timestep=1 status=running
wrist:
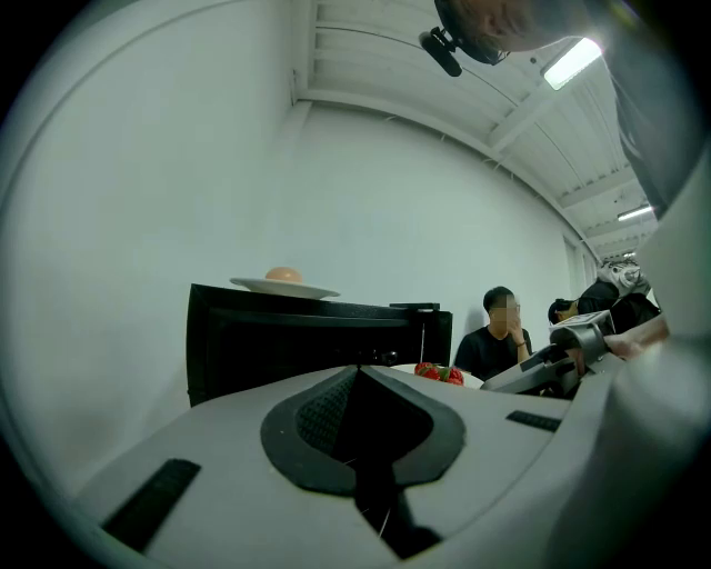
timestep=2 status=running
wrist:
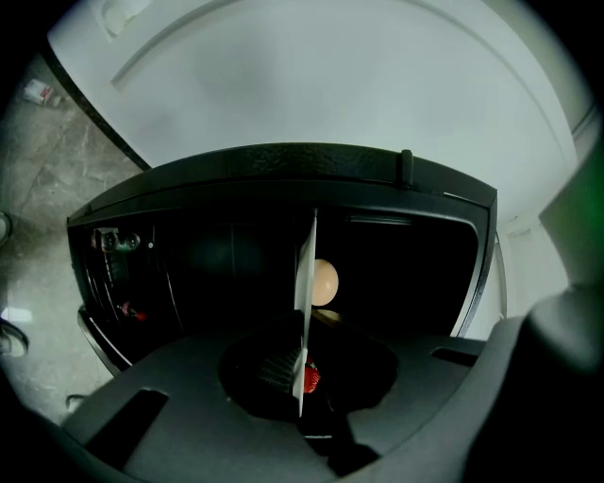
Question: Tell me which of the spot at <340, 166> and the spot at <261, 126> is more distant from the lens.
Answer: spot at <261, 126>

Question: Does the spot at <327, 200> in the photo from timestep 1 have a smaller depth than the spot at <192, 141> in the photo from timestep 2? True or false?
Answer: false

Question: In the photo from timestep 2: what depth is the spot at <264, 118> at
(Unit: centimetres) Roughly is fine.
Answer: 36

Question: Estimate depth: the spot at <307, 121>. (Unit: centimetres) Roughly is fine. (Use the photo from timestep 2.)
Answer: 37

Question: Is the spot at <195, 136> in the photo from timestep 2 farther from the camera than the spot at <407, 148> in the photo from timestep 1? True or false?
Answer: false

